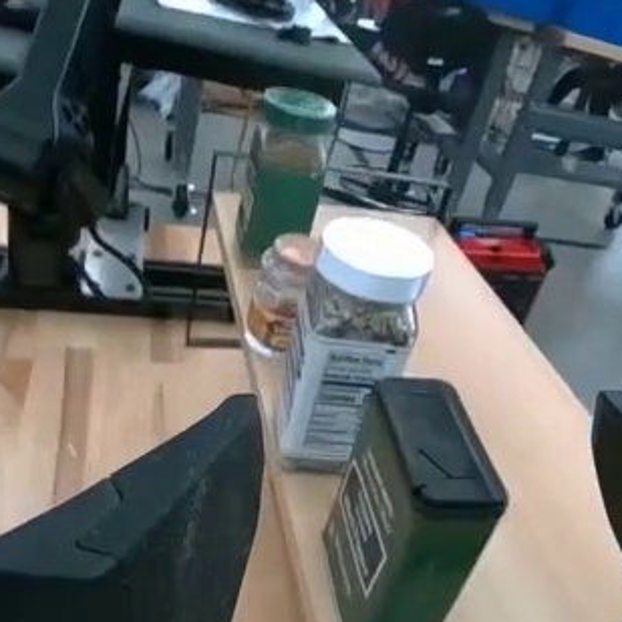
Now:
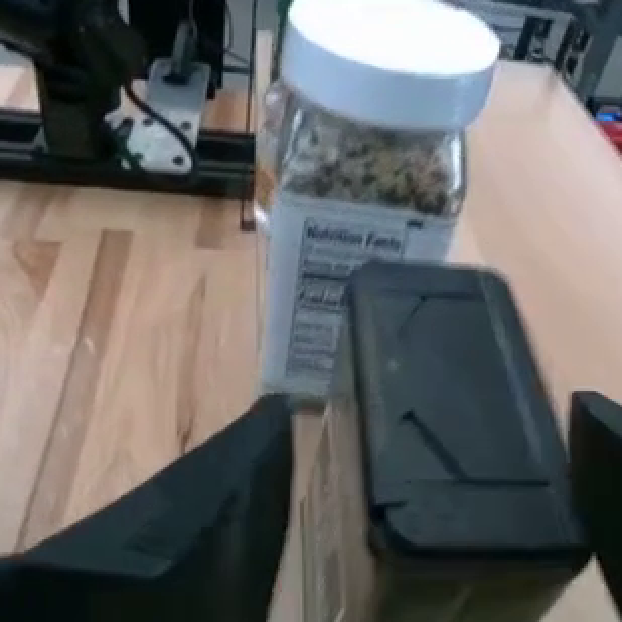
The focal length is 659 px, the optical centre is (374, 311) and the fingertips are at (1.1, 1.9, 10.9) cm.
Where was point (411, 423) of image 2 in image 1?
[422, 454]
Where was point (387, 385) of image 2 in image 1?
[408, 438]
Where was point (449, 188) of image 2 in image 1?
[409, 331]
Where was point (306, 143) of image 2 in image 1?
[332, 308]
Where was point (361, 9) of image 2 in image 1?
[363, 237]
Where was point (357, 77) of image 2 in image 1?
[362, 277]
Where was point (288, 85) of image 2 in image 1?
[320, 277]
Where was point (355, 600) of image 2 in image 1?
[400, 543]
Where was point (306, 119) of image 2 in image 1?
[330, 295]
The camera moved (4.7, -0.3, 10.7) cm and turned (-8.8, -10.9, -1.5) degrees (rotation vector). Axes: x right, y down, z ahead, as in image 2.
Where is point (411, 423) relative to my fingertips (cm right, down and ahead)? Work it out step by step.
Match in image 1: (422, 454)
Lens distortion: small
With the camera's turn undone = (422, 454) rotated by (8.8, 10.9, 1.5) degrees = (547, 356)
Disparity in x = 547 - 411 = 136 px
Pixels from centre = 547 - 374 = 173 px
Depth = (focal length * move right - pixels from centre * move ahead) / disparity = (659 * 4.7 - 173 * 10.7) / 136 = (3097.3 - 1851.1) / 136 = 1246.2 / 136 = 9.2 cm
Right of the camera = (x - centre x) * depth / focal length = (411 - 374) * 9.2 / 659 = 0.5 cm
Down from the camera = (y - centre y) * depth / focal length = (423 - 311) * 9.2 / 659 = 1.6 cm
From the fingertips = (right, down, depth) - fingertips = (0.5, 1.6, 9.2) - (1.1, 1.9, 10.9) = (-0.6, -0.3, -1.7) cm
Between the fingers? yes
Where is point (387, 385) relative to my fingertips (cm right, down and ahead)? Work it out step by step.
Match in image 1: (408, 438)
Lens distortion: small
With the camera's turn undone = (408, 438) rotated by (8.8, 10.9, 1.5) degrees = (533, 340)
Disparity in x = 533 - 387 = 146 px
Pixels from centre = 533 - 374 = 159 px
Depth = (focal length * move right - pixels from centre * move ahead) / disparity = (659 * 4.7 - 159 * 10.7) / 146 = (3097.3 - 1701.3) / 146 = 1396 / 146 = 9.6 cm
Right of the camera = (x - centre x) * depth / focal length = (387 - 374) * 9.6 / 659 = 0.2 cm
Down from the camera = (y - centre y) * depth / focal length = (385 - 311) * 9.6 / 659 = 1.1 cm
From the fingertips = (right, down, depth) - fingertips = (0.2, 1.1, 9.6) - (1.1, 1.9, 10.9) = (-0.9, -0.8, -1.3) cm
Between the fingers? maybe
